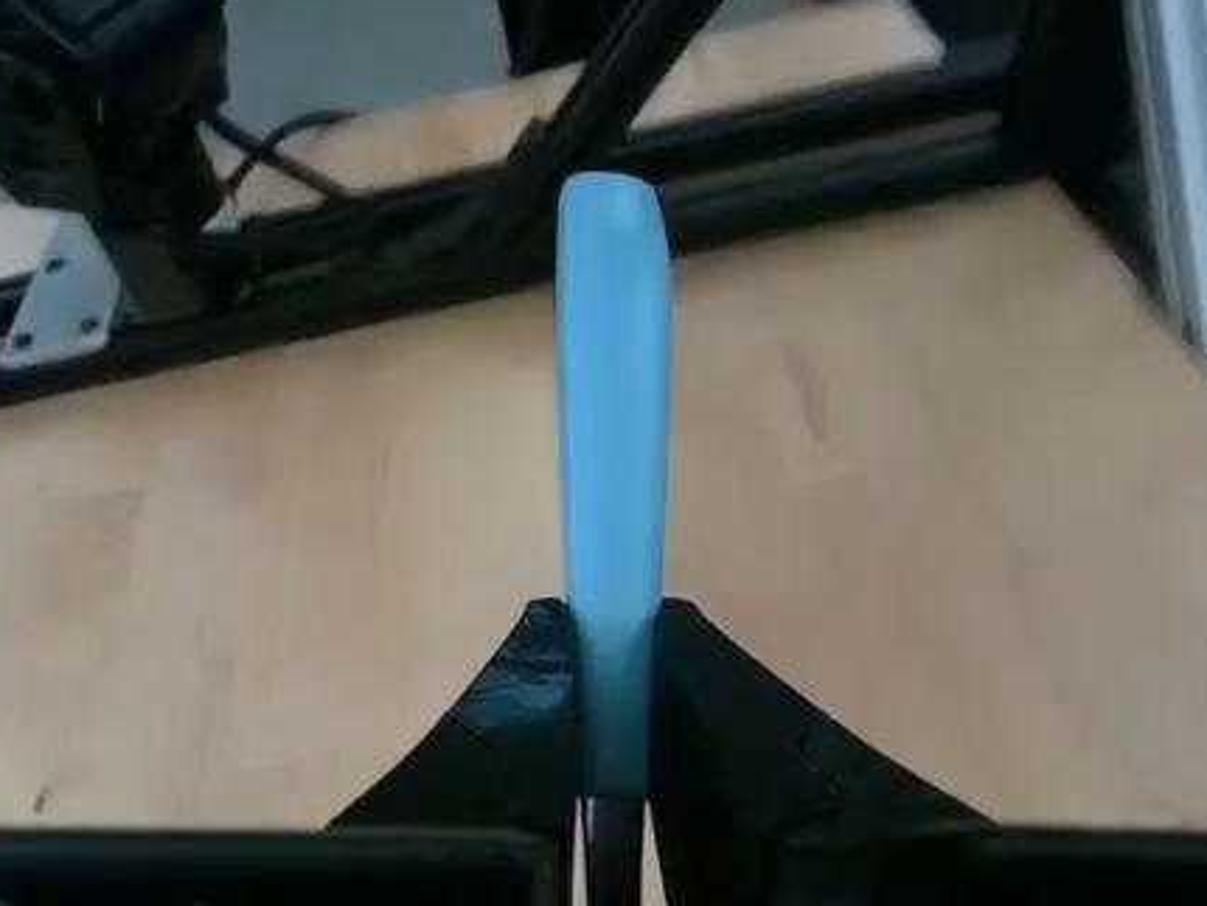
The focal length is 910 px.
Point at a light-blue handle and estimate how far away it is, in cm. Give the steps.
Position in the image: (610, 220)
Edges: (613, 175), (613, 798)
Apparent size = 798 − 175 = 623 px
Real size ≈ 7.0 cm
Depth = focal length × real size / apparent size = 910 × 7.0 / 623 = 10.2 cm
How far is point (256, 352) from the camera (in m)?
0.394
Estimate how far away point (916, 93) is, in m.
0.375
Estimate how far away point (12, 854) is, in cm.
3.5
